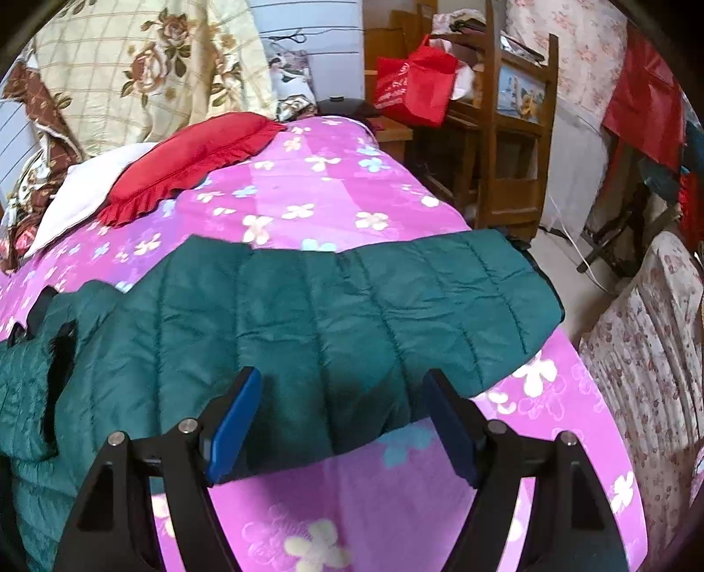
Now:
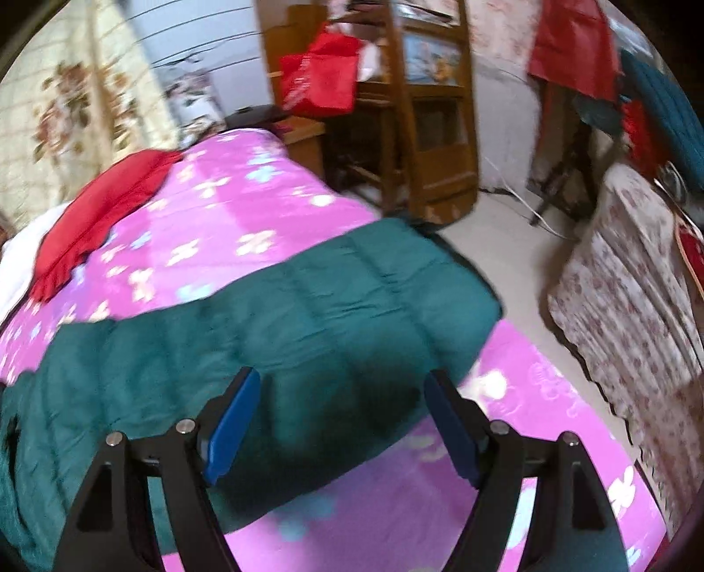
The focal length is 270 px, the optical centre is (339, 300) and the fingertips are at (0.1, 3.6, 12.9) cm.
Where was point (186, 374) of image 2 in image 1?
[325, 307]
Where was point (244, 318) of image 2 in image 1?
[382, 273]
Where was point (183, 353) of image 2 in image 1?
[321, 291]
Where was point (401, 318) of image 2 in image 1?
[500, 302]
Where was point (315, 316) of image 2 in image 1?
[440, 285]
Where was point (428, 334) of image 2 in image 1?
[516, 318]
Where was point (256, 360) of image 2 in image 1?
[391, 308]
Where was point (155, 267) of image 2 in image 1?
[271, 217]
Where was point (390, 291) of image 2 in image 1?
[493, 282]
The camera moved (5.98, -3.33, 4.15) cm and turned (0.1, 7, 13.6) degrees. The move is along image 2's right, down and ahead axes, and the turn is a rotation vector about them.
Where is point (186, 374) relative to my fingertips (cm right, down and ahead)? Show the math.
Match in image 1: (325, 307)
Lens distortion: too large to triangulate
Estimated depth: about 13.6 cm
Right of the camera: about -9.0 cm
Down from the camera: about 4.3 cm
From the fingertips = (right, down, depth) - fingertips = (-9.0, 4.3, 13.6) - (0.1, 3.6, 12.9) = (-9.1, 0.7, 0.7) cm
If I closed now, would that point be between the fingertips? no
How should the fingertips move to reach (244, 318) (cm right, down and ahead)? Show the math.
Match in image 1: (382, 273)
Lens distortion: small
With the camera's turn undone = (382, 273) rotated by (-0.1, -7, -13.6) degrees = (342, 268)
Shift in x = 342 - 244 = 98 px
Pixels from centre = 342 - 339 = 3 px
Depth = (focal length * move right - pixels from centre * move ahead) / shift = (270 * 5.98 - 3 * 4.15) / 98 = (1614.6 - 12.45) / 98 = 1602.15 / 98 = 16.3 cm
Right of the camera: about -6.0 cm
Down from the camera: about 1.1 cm
From the fingertips = (right, down, depth) - fingertips = (-6.0, 1.1, 16.3) - (0.1, 3.6, 12.9) = (-6.1, -2.5, 3.4) cm
If I closed now, would that point be between the fingertips? no
